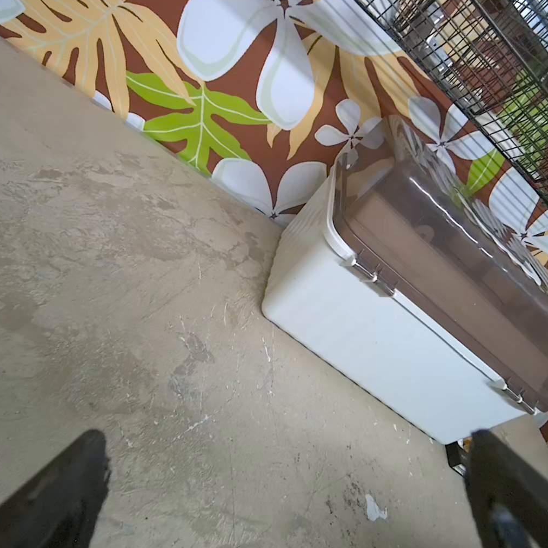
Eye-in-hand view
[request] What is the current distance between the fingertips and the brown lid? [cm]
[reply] Approx. 27.0 cm.
